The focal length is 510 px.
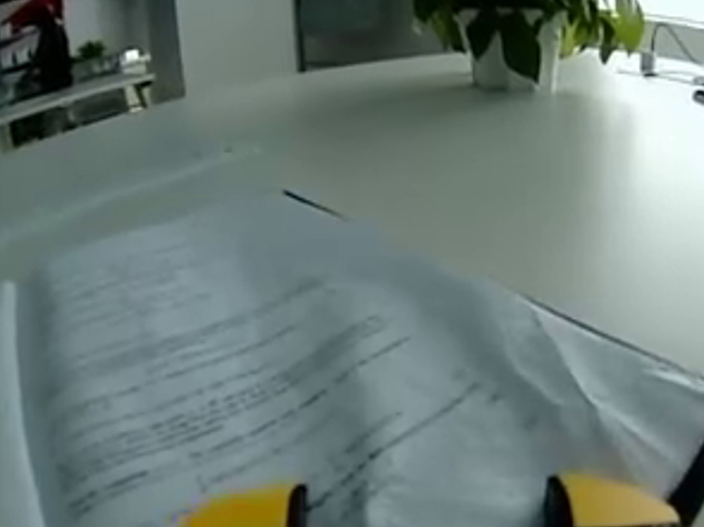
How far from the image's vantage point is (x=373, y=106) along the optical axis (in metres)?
0.648

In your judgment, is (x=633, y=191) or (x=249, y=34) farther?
(x=249, y=34)

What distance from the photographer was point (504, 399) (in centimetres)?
14.0

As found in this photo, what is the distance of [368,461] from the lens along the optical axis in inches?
5.08

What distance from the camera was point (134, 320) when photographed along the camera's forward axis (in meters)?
0.205

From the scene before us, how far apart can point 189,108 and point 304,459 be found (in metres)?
0.813

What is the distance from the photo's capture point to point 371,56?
10.501 ft

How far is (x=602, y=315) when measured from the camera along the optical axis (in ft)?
0.627

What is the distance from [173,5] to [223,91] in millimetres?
1874

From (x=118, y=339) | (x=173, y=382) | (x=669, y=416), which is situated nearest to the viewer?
(x=669, y=416)

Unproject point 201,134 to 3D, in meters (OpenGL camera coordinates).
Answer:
(-0.193, 0.160, -0.602)

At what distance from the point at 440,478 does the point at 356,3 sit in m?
3.344

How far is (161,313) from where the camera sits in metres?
0.209

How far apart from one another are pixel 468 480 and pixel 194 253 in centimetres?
19.4

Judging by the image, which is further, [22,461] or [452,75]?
[452,75]

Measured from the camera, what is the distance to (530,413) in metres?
0.132

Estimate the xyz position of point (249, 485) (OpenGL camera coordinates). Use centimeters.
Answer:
(-2.9, -6.0, -12.6)

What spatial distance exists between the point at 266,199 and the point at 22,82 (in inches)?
174.89

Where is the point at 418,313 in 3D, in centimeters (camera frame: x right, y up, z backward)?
(2.5, -1.9, -19.0)

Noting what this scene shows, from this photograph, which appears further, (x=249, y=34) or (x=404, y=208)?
(x=249, y=34)

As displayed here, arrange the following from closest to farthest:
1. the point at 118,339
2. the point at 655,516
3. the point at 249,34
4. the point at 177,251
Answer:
the point at 655,516 → the point at 118,339 → the point at 177,251 → the point at 249,34

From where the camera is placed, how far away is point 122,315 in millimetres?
209

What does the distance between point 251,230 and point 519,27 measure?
496mm
